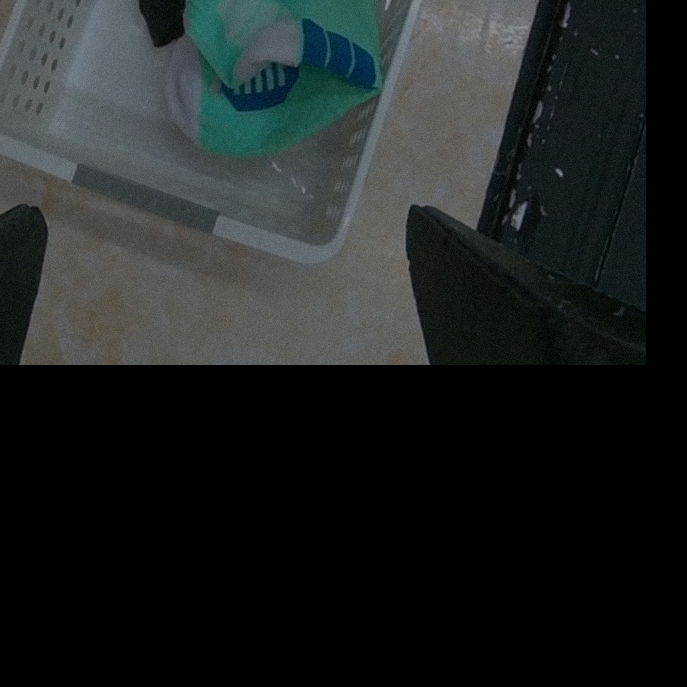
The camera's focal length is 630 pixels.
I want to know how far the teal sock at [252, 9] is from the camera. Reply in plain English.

14 in, roughly.

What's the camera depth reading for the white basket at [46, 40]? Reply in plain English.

About 14 in from the camera.

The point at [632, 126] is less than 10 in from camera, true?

no

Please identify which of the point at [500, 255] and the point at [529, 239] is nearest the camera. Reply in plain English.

The point at [500, 255] is closer.

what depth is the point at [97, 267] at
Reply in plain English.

Depth: 16 in.

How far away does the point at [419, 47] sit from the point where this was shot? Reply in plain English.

Roughly 16 in from the viewpoint.

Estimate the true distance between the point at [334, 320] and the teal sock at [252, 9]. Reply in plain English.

About 8 in apart.

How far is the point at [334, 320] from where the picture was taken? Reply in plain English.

Close to 16 in.

